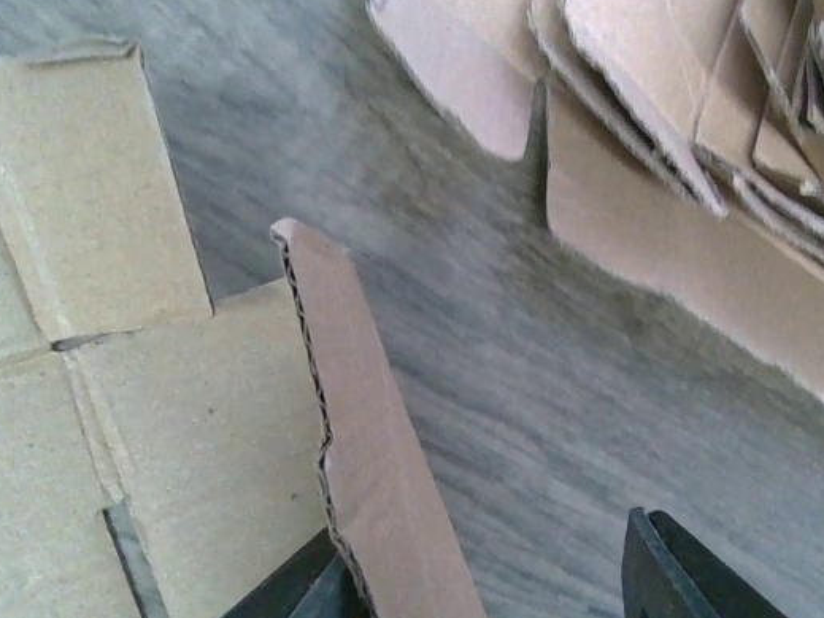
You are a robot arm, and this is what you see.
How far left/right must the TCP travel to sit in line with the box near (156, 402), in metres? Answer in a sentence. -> Measured sideways from the fingers, the position of the box near (156, 402) is 0.060m left.
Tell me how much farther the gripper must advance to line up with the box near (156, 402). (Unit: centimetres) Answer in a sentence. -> To be level with the box near (156, 402), the gripper must still advance 1.8cm.
